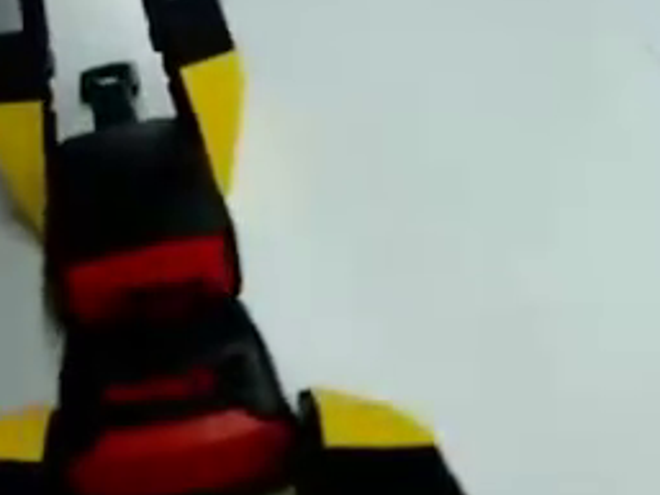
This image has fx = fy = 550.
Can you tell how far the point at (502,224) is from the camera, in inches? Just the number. 7.5
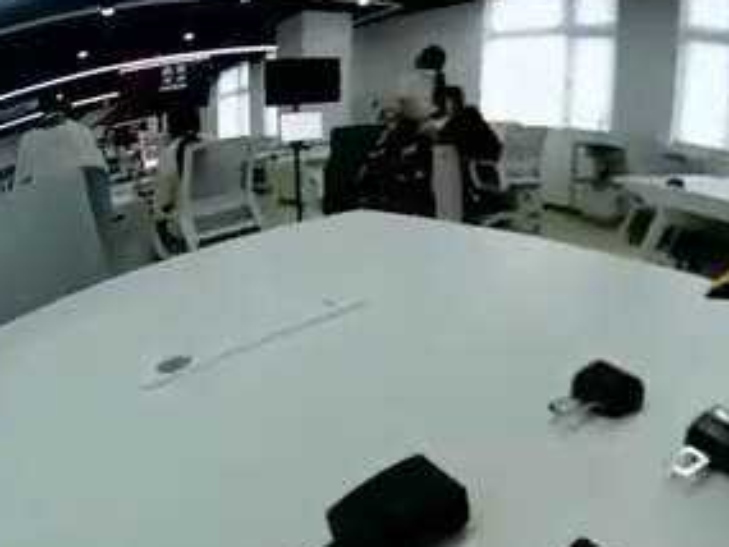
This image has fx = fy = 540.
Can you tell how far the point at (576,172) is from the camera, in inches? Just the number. 188.0
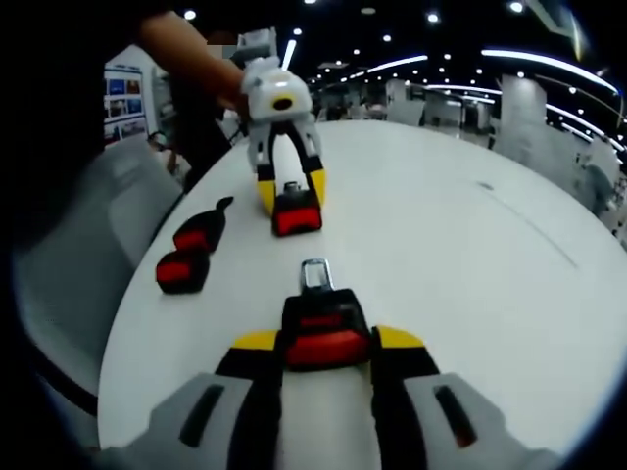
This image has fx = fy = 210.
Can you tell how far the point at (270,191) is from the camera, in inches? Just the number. 9.4
